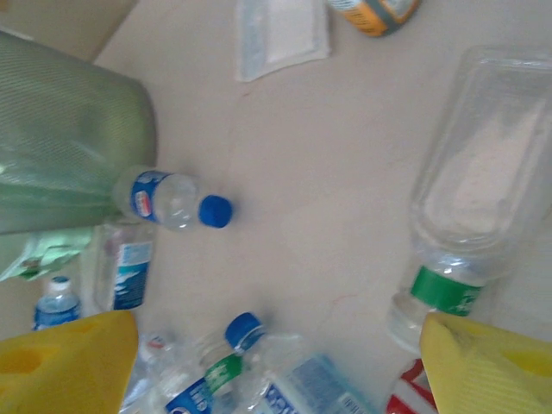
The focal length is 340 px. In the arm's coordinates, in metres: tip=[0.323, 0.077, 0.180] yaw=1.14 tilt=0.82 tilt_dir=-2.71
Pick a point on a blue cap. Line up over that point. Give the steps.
Blue cap: at (216, 209)
Where the gripper would land: (415, 274)
Offset right in the image ≈ -0.179 m
Offset up in the image ≈ 0.038 m
Image right, in the arm's axes = (cos(yaw), sin(yaw)) = (cos(1.14), sin(1.14)) = (0.418, 0.909)
Image up, in the arm's axes = (-sin(yaw), cos(yaw)) = (-0.909, 0.418)
Move = offset right × image right + offset up × image up = -0.179 × (0.418, 0.909) + 0.038 × (-0.909, 0.418) = (-0.109, -0.147) m
Goal = tip + move = (0.323, 0.077) + (-0.109, -0.147) = (0.214, -0.070) m
Length of the move = √((-0.109)² + (-0.147)²) = 0.183 m
Lined up already (within 0.02 m)? 0.183 ≥ 0.02, so no
